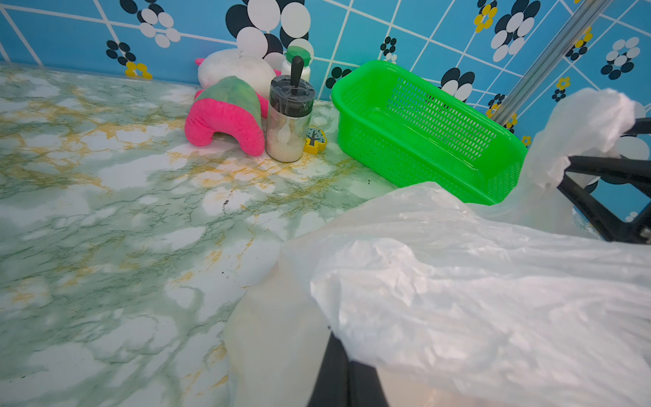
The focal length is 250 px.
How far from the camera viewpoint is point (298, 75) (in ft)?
1.068

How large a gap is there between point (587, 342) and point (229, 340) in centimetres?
26.4

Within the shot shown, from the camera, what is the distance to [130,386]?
222mm

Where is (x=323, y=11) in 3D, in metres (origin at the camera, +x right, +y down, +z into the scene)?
(-0.003, -0.341, 0.452)

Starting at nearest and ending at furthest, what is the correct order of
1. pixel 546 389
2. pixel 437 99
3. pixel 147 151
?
pixel 546 389 < pixel 147 151 < pixel 437 99

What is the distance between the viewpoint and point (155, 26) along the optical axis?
1.359ft

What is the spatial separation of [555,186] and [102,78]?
60.9 cm

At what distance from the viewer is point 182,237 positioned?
0.990 feet

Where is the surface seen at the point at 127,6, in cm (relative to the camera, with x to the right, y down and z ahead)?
(-30.7, -28.7, 39.0)

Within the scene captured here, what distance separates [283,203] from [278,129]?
10.2 cm

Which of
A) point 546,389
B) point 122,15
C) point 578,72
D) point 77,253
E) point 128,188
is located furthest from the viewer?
point 578,72

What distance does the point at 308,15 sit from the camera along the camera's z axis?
1.477 feet

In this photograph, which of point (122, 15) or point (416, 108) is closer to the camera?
point (122, 15)

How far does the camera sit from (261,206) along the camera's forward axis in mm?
352

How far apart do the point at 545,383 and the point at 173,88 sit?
0.553m

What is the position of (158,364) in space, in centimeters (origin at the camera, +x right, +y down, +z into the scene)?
(-14.6, 13.2, 23.4)

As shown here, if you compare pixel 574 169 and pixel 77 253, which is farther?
pixel 77 253

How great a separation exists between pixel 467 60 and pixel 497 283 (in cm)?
71.7

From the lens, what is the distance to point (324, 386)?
64 mm

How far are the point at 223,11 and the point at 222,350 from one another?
478 millimetres

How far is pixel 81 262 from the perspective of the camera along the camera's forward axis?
10.39 inches

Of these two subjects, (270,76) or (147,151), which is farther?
(270,76)

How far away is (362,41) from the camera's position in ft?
1.676
